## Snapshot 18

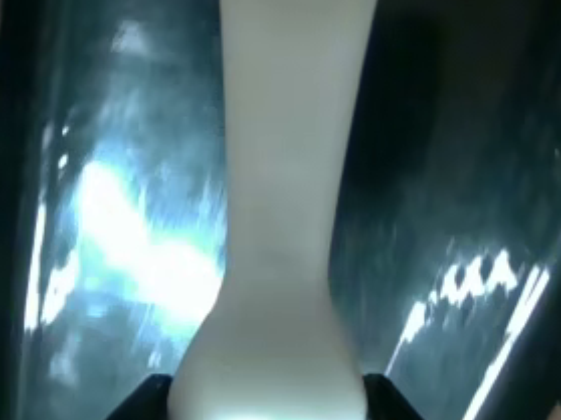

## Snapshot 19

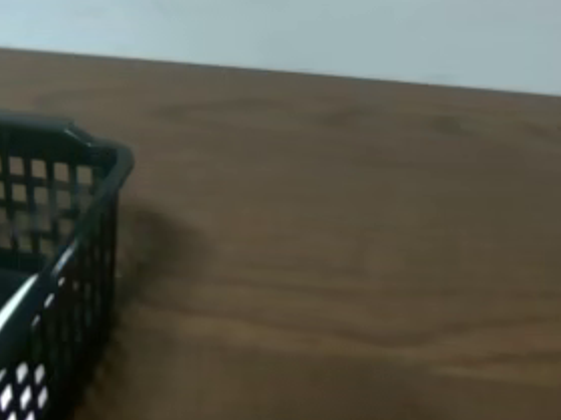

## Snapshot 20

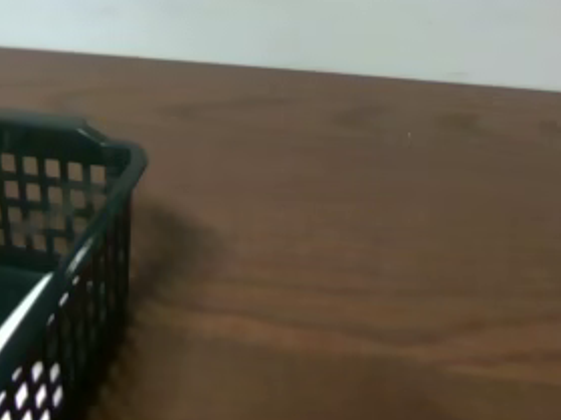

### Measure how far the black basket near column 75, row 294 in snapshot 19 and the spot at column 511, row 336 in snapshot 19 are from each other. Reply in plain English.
My estimate is 21.9 centimeters.

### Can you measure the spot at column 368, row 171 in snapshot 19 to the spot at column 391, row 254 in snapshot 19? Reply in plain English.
Best guess: 9.5 centimeters.

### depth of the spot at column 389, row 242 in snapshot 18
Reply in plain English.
Roughly 13.1 centimeters from the viewpoint.

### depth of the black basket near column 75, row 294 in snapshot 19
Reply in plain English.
It's roughly 27.1 centimeters from the lens.

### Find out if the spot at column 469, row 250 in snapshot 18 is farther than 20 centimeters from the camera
no

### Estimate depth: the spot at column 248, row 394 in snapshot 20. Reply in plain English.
Maybe 30.1 centimeters.

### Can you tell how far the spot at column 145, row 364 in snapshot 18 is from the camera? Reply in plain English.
Depth: 14.4 centimeters.

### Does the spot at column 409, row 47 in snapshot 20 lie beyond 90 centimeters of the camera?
no

